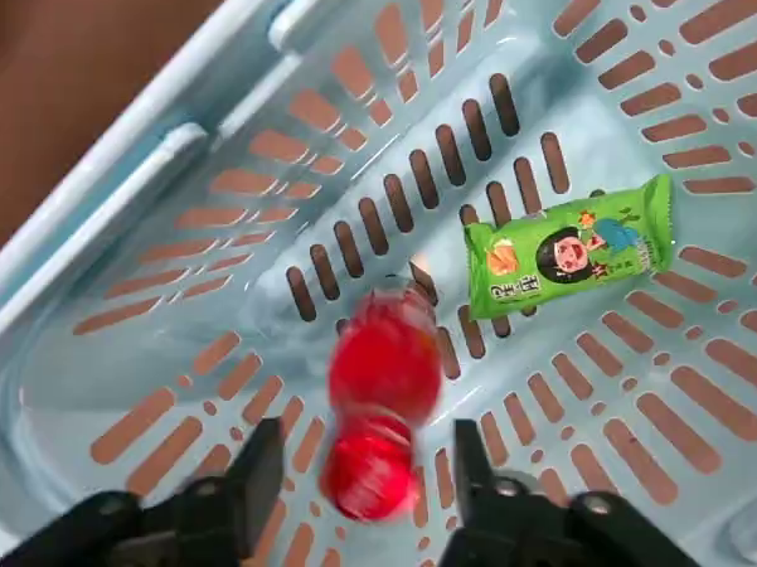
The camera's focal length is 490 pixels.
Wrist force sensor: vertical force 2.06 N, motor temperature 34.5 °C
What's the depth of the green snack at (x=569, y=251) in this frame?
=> ~27.6cm
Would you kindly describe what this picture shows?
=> A robot gripper is over a light blue plastic basket with slotted sides, with a blurry red bottle between its fingers and a green snack packet lying in the basket.
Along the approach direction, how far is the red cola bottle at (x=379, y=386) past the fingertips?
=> ~4.1cm
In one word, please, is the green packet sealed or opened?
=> Sealed
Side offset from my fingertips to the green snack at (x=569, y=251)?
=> Right 10.6cm
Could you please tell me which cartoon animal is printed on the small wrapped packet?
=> It's a cartoon girl, not an animal.
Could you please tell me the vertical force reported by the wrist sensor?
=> It is 2.06 N.
